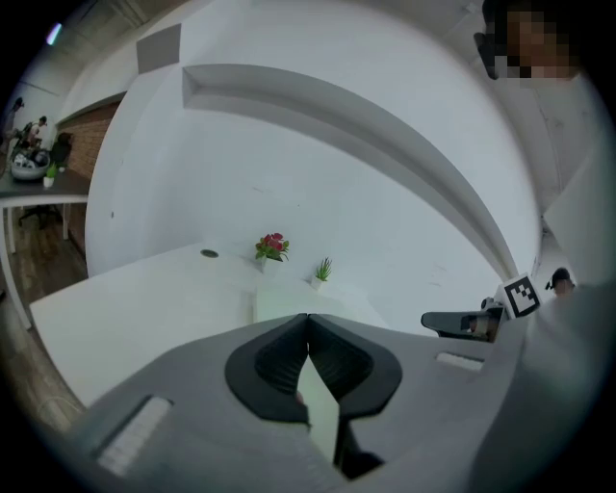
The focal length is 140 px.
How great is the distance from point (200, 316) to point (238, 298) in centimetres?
11.3

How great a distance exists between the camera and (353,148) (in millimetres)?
536

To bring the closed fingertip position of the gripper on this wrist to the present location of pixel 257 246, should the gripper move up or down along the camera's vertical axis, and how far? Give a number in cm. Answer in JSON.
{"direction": "up", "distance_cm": 4.8}

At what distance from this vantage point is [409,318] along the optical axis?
718mm

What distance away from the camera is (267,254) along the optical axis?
0.493m

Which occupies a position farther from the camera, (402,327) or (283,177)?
(402,327)

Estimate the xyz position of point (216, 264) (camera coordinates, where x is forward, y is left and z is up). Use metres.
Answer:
(0.444, 0.313, -0.067)

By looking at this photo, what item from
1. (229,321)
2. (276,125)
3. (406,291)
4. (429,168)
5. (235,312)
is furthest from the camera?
(406,291)

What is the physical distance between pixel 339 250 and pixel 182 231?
0.706m

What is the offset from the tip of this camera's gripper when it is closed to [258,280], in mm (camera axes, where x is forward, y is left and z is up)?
(364, 178, -70)

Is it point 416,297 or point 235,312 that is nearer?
point 235,312

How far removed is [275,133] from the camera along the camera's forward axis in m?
0.502

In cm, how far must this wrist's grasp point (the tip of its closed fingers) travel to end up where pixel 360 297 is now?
62.2

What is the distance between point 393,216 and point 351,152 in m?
0.334

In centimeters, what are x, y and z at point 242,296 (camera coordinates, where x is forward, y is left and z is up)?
(36.8, 18.2, -14.2)

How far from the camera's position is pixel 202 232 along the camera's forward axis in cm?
54.3

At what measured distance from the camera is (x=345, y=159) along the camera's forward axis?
1.778 ft

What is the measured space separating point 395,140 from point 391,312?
0.857m

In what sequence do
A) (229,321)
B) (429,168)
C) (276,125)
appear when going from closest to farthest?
(229,321)
(276,125)
(429,168)

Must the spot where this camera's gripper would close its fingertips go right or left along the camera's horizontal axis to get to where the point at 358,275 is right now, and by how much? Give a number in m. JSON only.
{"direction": "right", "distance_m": 0.221}

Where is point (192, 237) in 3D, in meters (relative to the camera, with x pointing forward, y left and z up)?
(0.541, 0.507, 0.032)

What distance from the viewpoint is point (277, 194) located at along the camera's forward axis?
54.7 centimetres

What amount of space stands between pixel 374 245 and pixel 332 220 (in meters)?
0.224

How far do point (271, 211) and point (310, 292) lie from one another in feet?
1.150

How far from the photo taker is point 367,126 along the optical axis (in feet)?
1.632

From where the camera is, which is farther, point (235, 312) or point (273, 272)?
point (273, 272)

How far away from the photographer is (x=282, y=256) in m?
0.581
